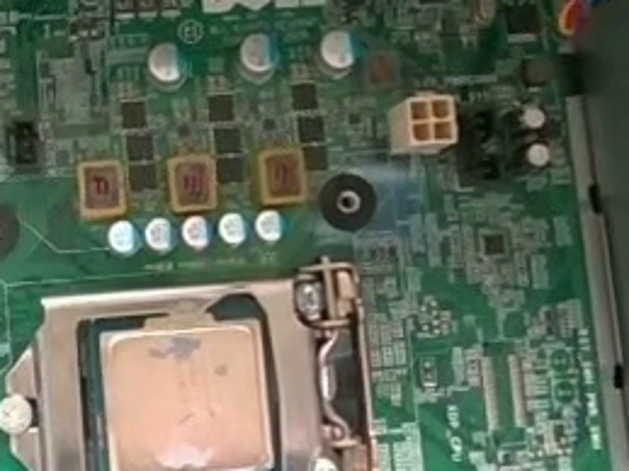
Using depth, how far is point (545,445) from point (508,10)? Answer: About 9.2 centimetres
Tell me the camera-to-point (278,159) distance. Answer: About 19.8 centimetres
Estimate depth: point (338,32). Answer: About 19.9 centimetres
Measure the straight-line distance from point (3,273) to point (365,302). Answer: About 7.5 centimetres
